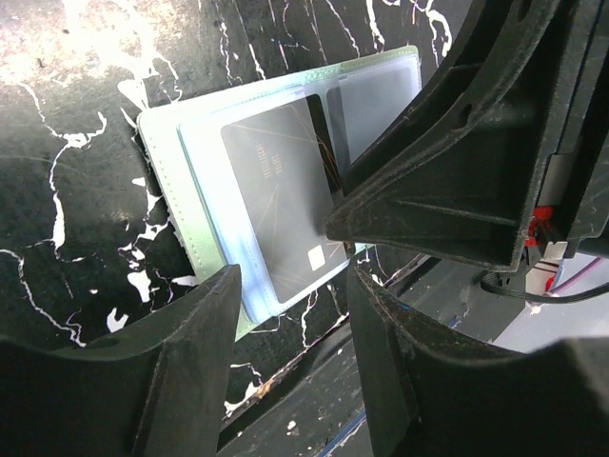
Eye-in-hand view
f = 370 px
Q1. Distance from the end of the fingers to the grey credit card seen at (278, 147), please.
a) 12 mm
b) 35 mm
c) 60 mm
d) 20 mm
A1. c)

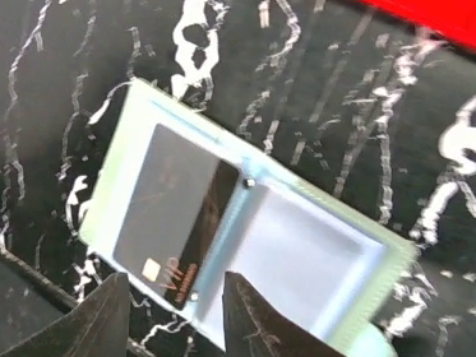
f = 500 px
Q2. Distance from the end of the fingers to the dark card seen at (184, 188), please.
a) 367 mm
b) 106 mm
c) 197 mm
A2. b)

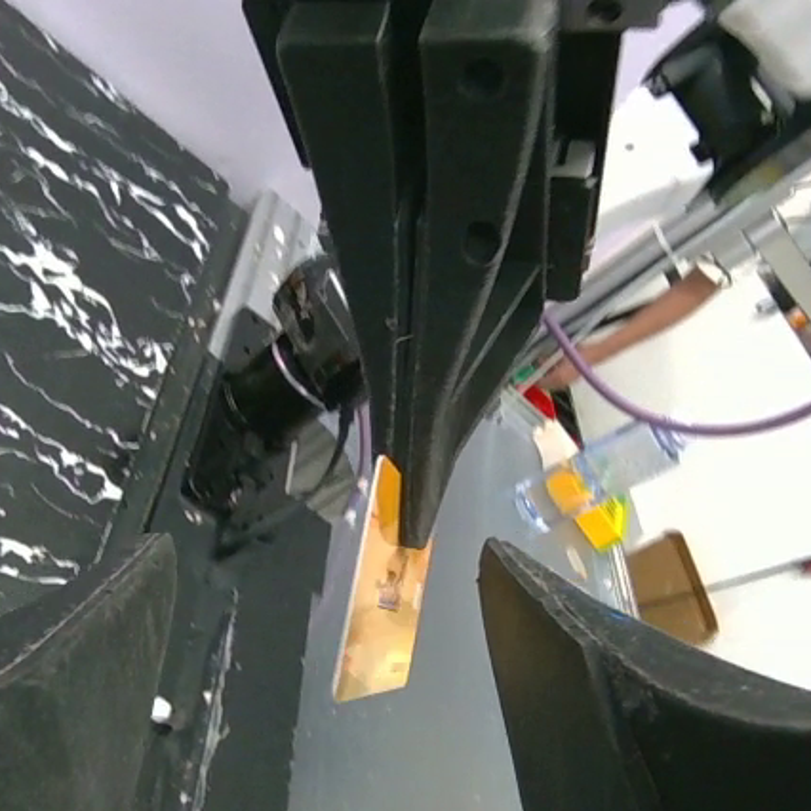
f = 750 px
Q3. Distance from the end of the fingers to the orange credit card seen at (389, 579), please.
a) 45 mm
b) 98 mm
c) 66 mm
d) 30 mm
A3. a)

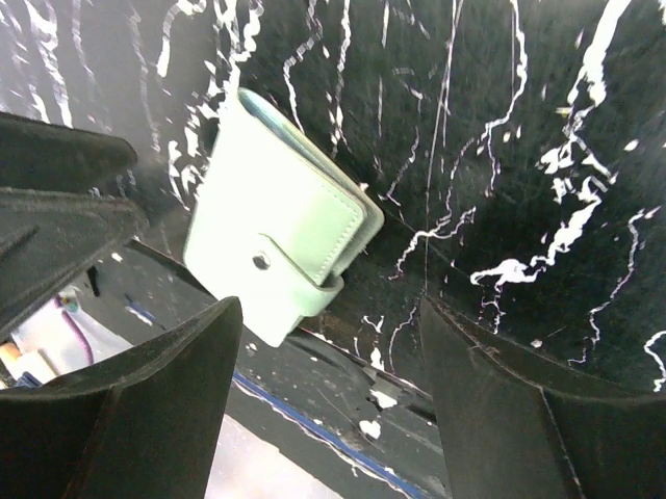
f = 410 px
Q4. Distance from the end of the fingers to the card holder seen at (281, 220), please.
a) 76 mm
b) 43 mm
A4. b)

